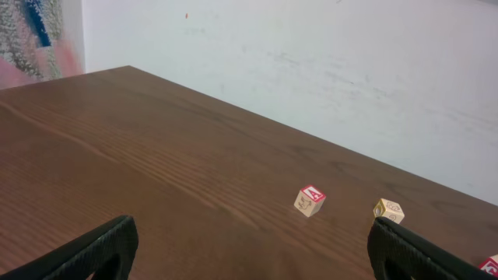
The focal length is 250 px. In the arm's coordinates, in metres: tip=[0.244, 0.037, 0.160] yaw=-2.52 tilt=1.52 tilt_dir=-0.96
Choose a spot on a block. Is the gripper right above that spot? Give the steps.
Block: pixel (310, 199)
Going straight down, the gripper lands: below the picture
Error right in the picture: about 0.128 m
Error up in the picture: about 0.210 m
Picture right, in the arm's axes = (cos(yaw), sin(yaw)) = (cos(-2.52), sin(-2.52)) = (-0.813, -0.582)
Picture up, in the arm's axes = (-sin(yaw), cos(yaw)) = (0.582, -0.813)
Move = error right * picture right + error up * picture up = 0.128 * (-0.813, -0.582) + 0.210 * (0.582, -0.813) = (0.018, -0.245) m
New position = tip + move = (0.244, 0.037) + (0.018, -0.245) = (0.262, -0.208) m
Distance to move = sqrt(0.018^2 + (-0.245)^2) = 0.246 m
Lined up (within 0.02 m)? 0.246 >= 0.02, so no
